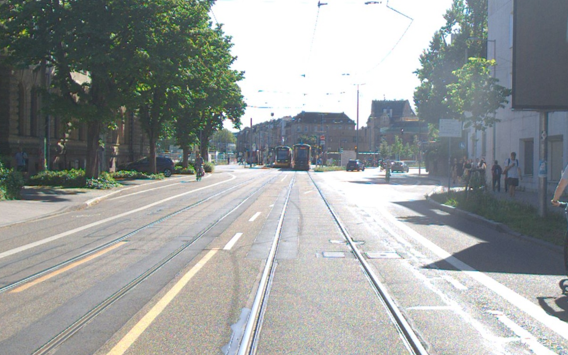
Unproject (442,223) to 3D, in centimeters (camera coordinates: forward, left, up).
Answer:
(2022, -425, -117)

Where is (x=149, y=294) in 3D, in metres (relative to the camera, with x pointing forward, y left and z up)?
(8.81, 1.52, -1.27)

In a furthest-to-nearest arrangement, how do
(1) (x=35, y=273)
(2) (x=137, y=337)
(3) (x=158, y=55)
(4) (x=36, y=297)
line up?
(3) (x=158, y=55), (1) (x=35, y=273), (4) (x=36, y=297), (2) (x=137, y=337)

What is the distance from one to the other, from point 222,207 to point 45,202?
708 centimetres

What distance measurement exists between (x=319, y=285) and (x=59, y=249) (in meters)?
6.17

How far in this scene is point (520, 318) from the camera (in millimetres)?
7475

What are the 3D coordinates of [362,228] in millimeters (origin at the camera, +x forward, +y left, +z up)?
(17587, -1807, -1132)

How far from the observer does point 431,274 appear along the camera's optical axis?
10.6 metres

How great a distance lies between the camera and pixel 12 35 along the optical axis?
123 ft

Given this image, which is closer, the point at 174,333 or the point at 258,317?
the point at 174,333

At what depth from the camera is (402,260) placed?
40.2 feet

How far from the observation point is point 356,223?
61.8ft

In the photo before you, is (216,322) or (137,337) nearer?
(137,337)

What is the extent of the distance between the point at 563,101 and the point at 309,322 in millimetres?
13757

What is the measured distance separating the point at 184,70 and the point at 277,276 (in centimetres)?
3193

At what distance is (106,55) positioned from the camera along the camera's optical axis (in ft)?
113

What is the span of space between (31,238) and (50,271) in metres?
5.62

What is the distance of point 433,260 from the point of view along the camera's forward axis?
12130 mm

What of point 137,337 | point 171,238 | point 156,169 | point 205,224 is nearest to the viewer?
point 137,337

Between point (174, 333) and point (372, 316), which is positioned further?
point (372, 316)

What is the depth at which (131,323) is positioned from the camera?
729 centimetres

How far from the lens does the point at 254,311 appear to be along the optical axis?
7761mm

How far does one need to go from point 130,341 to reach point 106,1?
3584cm
